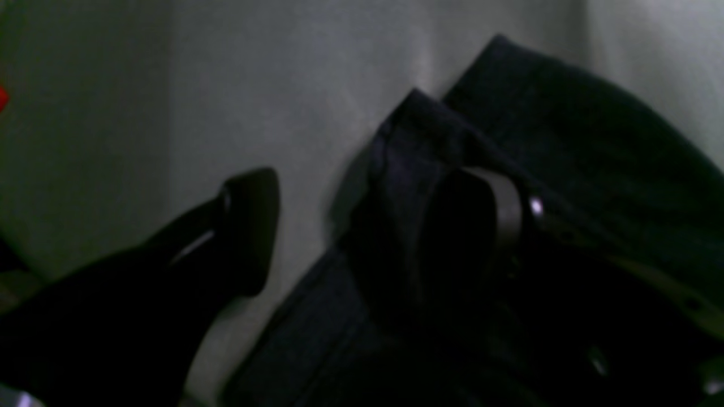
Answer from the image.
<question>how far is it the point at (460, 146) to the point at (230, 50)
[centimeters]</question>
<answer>10.9 cm.</answer>
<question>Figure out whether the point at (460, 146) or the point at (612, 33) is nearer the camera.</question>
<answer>The point at (460, 146).</answer>
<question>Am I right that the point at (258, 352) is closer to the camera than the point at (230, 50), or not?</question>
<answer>Yes.</answer>
